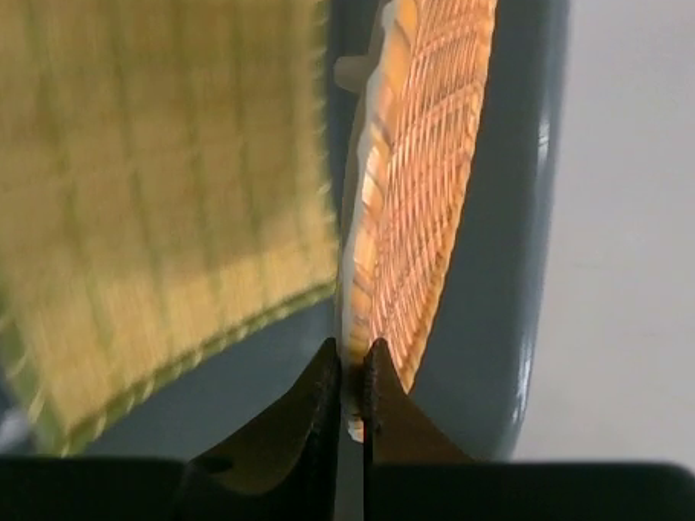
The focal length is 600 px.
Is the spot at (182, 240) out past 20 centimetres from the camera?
Yes
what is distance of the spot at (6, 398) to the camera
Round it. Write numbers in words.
Twenty-four centimetres
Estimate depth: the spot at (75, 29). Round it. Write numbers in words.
Twenty-two centimetres
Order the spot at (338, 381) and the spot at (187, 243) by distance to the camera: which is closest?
The spot at (338, 381)
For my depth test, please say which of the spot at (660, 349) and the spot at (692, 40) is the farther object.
The spot at (660, 349)
